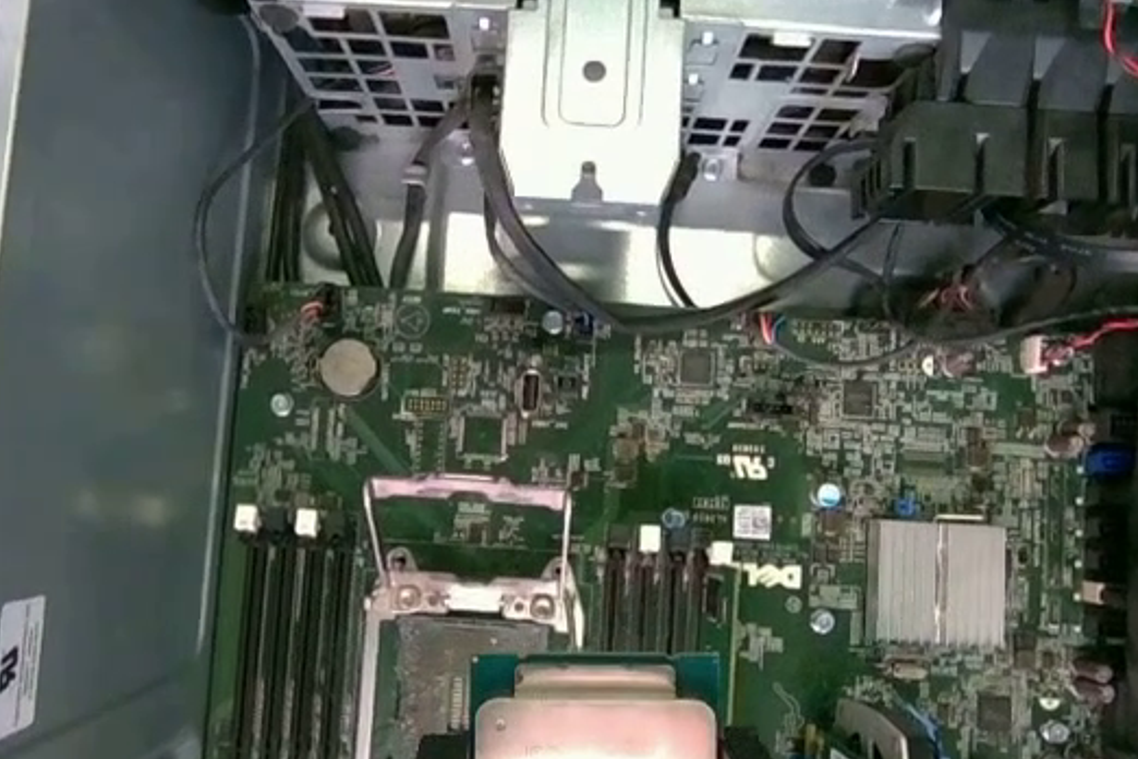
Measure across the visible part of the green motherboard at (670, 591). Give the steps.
Real span ≈ 30.2 cm
Edges: (220, 570), (1083, 612)
Apparent span = √((1083 - 220)² + (612 - 570)²) = 864 px
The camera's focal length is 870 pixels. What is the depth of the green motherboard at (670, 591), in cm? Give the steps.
Depth = focal length × real span / apparent span = 870 × 30.2 / 864 = 30.4 cm
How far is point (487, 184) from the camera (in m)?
0.244
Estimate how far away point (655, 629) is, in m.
0.297
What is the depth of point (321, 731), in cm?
29.5
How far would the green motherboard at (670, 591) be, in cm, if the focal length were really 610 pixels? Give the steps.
Depth = focal length × real span / apparent span = 610 × 30.2 / 864 = 21.3 cm
